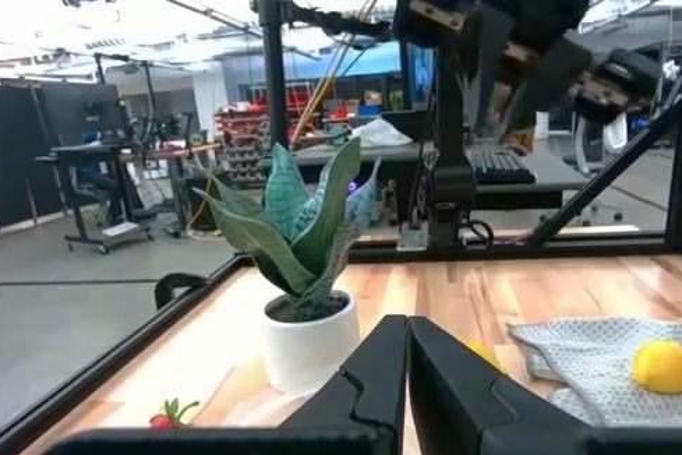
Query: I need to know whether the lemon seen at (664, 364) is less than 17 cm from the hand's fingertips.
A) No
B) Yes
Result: A
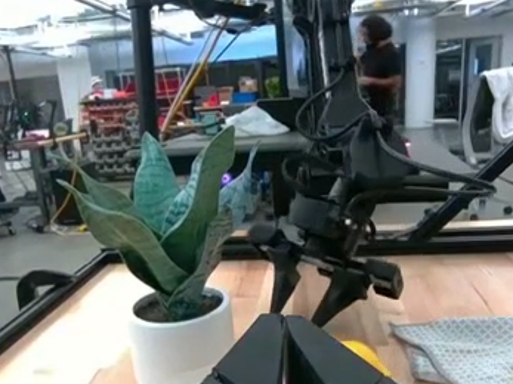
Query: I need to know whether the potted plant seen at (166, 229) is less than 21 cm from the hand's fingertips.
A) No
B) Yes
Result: A
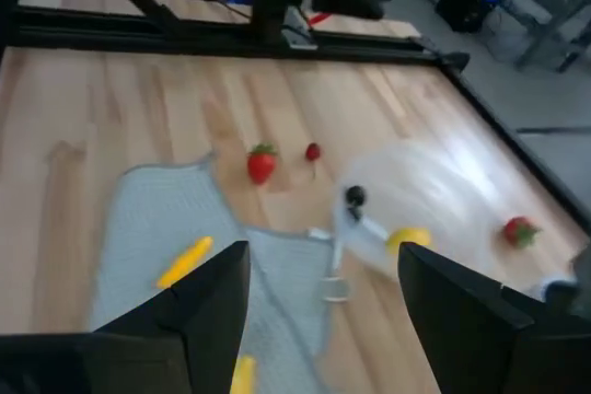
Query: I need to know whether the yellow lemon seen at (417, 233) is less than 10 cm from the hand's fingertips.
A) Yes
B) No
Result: B
